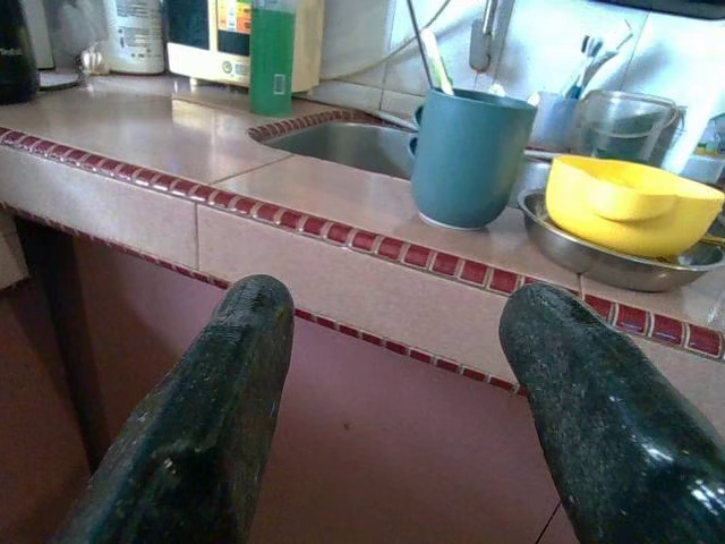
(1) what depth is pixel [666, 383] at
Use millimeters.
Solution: 66mm
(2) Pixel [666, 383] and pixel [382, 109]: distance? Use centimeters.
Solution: 84.2cm
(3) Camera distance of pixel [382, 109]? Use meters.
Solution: 0.847m
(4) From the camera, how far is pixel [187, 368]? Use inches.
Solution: 2.7in
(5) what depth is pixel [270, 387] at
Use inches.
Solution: 3.3in
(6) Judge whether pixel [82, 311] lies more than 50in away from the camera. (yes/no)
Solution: no
